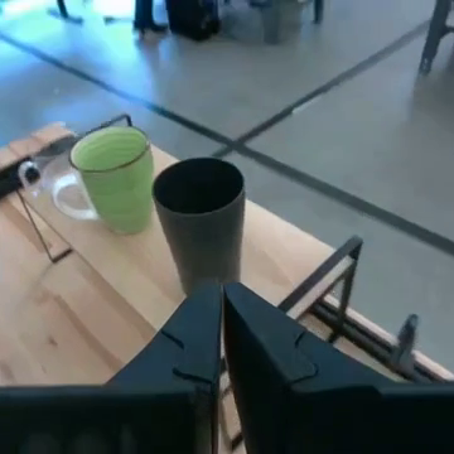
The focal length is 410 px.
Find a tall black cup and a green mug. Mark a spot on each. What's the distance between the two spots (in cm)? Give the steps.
Tall black cup: at (198, 188), depth: about 36.7 cm
Green mug: at (111, 155), depth: about 46.5 cm
Offset across the image: about 10.7 cm
Depth offset = 46.5 - 36.7 = 9.8 cm
Distance = sqrt(offset across the image^2 + depth offset^2) = sqrt(10.7^2 + 9.8^2) = 14.5 cm
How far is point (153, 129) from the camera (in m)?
2.62
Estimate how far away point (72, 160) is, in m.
0.43
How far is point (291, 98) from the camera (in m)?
2.69
